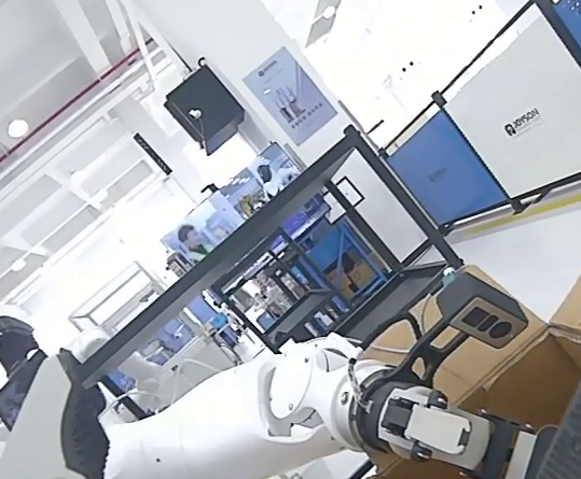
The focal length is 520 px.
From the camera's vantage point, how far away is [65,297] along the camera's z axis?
6.090 metres

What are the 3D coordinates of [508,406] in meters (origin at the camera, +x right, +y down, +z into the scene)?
(0.209, 0.170, 0.479)

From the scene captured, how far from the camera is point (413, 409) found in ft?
1.150

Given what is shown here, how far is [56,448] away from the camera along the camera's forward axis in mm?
88

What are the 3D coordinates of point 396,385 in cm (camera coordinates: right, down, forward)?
(7.7, 11.8, 38.7)

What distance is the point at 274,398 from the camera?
1.556 feet

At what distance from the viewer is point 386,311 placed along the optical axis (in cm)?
110.0

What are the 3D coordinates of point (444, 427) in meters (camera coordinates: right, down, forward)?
(0.100, 0.131, 0.332)

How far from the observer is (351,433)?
41.4cm

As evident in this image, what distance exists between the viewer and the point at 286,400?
1.523ft

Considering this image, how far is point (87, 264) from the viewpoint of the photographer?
6.109m

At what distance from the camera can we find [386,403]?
0.376m
